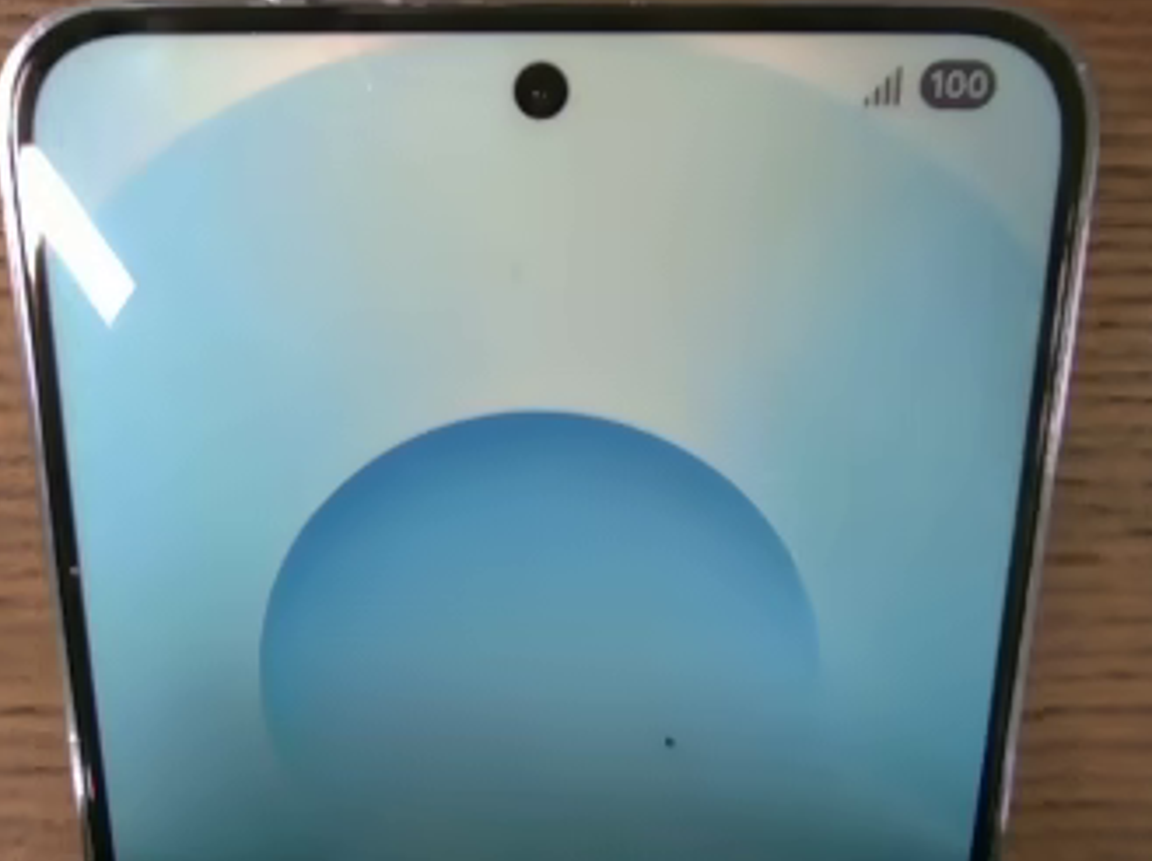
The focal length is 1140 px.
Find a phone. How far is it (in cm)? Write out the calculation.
Location: (551, 299)
Opposite edges: (57, 574), (1031, 574)
Size in pixels = 1031 − 57 = 974 px
True size ≈ 7.1 cm
Depth = focal length × true size / size in pixels = 1140 × 7.1 / 974 = 8.3 cm
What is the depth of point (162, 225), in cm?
7.6
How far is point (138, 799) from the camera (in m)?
0.086
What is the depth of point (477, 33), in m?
0.073
